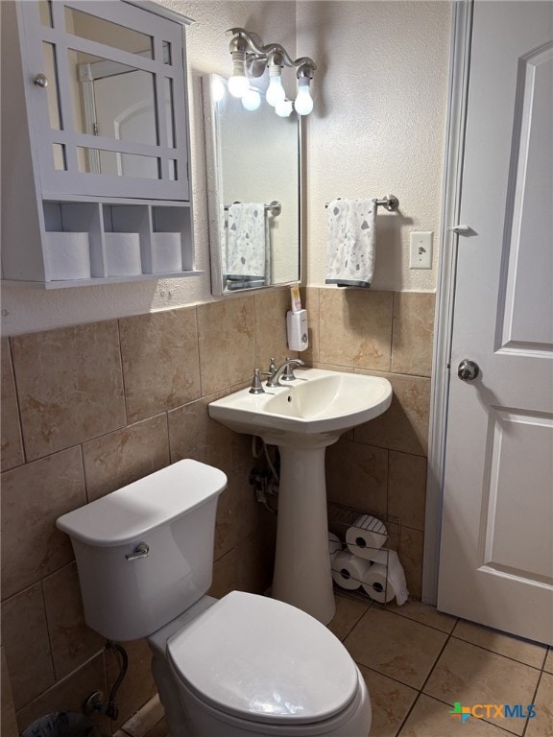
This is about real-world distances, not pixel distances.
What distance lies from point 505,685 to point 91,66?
204 centimetres

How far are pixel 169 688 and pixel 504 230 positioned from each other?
1570 mm

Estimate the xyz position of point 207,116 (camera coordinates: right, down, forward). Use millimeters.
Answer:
(-201, -738, 1593)

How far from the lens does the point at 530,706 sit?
5.31 feet

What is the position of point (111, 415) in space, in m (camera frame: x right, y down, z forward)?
(-0.43, 0.12, 1.42)

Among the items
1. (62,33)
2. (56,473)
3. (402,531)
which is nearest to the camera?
(62,33)

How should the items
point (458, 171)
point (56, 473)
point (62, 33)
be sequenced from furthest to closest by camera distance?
point (458, 171), point (56, 473), point (62, 33)

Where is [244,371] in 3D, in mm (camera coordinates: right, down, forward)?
(-111, 12, 1884)

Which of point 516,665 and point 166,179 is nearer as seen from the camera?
point 166,179

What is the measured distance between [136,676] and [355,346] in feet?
4.20

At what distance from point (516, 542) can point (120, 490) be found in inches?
51.2

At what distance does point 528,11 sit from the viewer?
148cm

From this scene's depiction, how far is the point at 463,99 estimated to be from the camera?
1.61 meters

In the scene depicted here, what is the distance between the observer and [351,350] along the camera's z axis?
2039mm

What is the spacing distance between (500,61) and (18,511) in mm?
1724

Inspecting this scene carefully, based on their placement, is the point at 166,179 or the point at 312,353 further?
the point at 312,353

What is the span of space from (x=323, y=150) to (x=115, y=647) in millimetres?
1718

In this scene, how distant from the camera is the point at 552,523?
174 centimetres

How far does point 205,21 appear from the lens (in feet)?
5.11

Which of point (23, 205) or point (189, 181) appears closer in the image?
point (23, 205)

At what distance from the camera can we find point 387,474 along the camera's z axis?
6.75 ft

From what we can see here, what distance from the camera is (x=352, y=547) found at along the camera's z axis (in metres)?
2.07

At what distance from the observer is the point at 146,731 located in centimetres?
155
